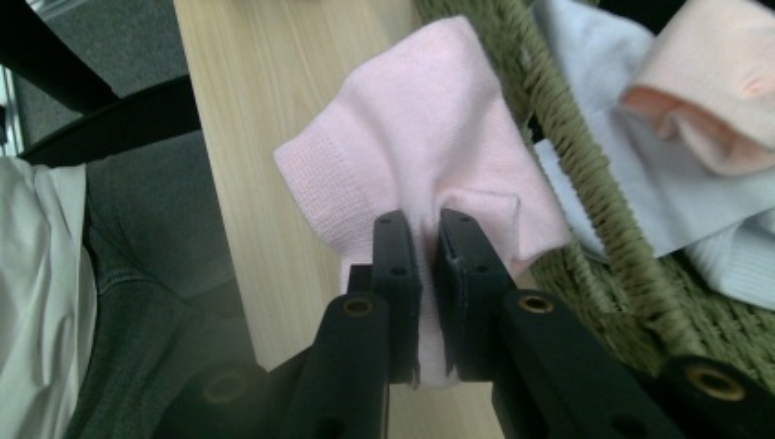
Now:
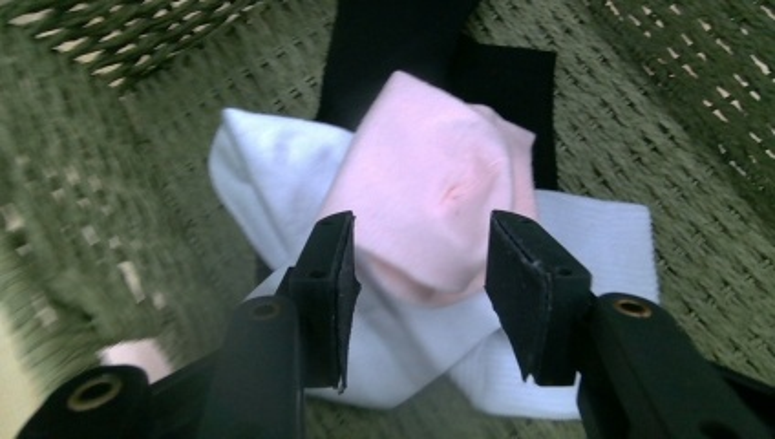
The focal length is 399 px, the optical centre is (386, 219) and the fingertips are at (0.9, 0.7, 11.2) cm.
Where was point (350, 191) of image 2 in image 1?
[675, 61]
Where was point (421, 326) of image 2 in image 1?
[682, 198]
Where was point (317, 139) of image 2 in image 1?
[618, 31]
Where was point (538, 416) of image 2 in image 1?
[768, 305]
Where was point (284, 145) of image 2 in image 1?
[589, 30]
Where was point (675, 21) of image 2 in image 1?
out of view
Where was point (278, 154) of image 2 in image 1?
[584, 36]
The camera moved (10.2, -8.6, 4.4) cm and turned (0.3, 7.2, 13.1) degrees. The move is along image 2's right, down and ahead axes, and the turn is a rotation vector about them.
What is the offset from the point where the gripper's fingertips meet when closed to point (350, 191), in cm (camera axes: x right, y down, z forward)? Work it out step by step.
Match in image 1: (675, 61)
Lens distortion: small
Corrected for the turn = (675, 61) rotated by (-0.3, -7.2, -13.1) degrees = (566, 23)
Shift in x = 566 - 350 = 216 px
Pixels from centre = 566 - 386 = 180 px
Depth = (focal length * move right - pixels from centre * move ahead) / shift = (399 * 10.2 - 180 * 4.4) / 216 = (4069.8 - 792) / 216 = 3277.8 / 216 = 15.2 cm
Right of the camera = (x - centre x) * depth / focal length = (350 - 386) * 15.2 / 399 = -1.4 cm
Down from the camera = (y - centre y) * depth / focal length = (191 - 219) * 15.2 / 399 = -1.1 cm
From the fingertips = (right, down, depth) - fingertips = (-1.4, -1.1, 15.2) - (0.9, 0.7, 11.2) = (-2.3, -1.8, 4.0) cm
Would closing now pinch that exact spot? no
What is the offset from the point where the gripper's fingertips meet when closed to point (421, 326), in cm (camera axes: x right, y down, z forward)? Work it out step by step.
Match in image 1: (682, 198)
Lens distortion: small
Corrected for the turn = (682, 198) rotated by (-0.3, -7.2, -13.1) degrees = (600, 146)
Shift in y = 146 - 326 = -180 px
Pixels from centre = 146 - 219 = -73 px
Depth = (focal length * move down - pixels from centre * move ahead) / shift = (399 * (-8.6) - (-73) * 4.4) / (-180) = (-3431.4 - (-321.2)) / (-180) = -3110.2 / (-180) = 17.3 cm
Right of the camera = (x - centre x) * depth / focal length = (421 - 386) * 17.3 / 399 = 1.5 cm
Down from the camera = (y - centre y) * depth / focal length = (326 - 219) * 17.3 / 399 = 4.6 cm
From the fingertips = (right, down, depth) - fingertips = (1.5, 4.6, 17.3) - (0.9, 0.7, 11.2) = (0.6, 3.9, 6.1) cm
Would closing now pinch that exact spot? no
